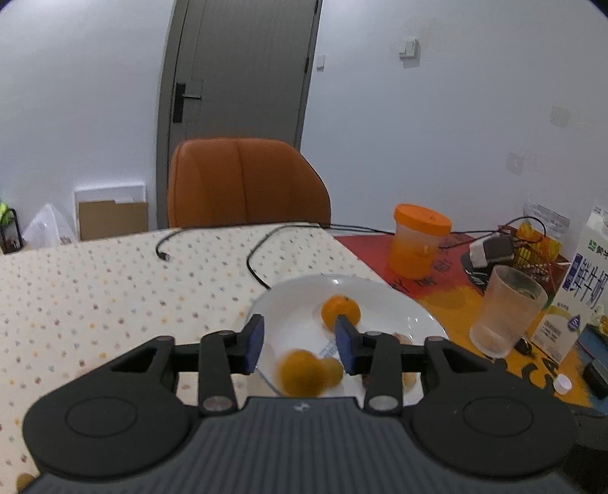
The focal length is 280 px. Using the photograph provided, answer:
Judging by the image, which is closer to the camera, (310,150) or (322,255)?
(322,255)

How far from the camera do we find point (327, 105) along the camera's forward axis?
1420 mm

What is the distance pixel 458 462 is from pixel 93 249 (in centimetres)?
51.7

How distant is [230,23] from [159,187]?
106.1cm

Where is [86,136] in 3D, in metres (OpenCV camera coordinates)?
(-1.198, -0.653, 1.130)

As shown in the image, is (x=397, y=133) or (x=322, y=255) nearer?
(x=322, y=255)

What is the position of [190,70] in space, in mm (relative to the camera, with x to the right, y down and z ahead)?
(-615, -1017, 1233)

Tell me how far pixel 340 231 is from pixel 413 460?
57.9cm

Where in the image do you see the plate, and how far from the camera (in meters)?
(297,288), 0.323 meters

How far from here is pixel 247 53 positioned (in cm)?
131.8

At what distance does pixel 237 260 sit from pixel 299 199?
393 millimetres

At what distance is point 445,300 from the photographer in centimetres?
41.2

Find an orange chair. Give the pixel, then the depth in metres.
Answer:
(243, 182), 0.699 metres

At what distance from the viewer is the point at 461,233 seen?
74.3 cm

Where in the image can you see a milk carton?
[573,296]

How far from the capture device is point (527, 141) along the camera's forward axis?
0.54 meters

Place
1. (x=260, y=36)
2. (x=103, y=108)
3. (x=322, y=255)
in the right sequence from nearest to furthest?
(x=322, y=255), (x=103, y=108), (x=260, y=36)

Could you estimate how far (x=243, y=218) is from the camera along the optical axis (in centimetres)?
70.5

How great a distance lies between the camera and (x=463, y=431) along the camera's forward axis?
0.04 m

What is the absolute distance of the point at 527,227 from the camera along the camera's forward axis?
0.56 m
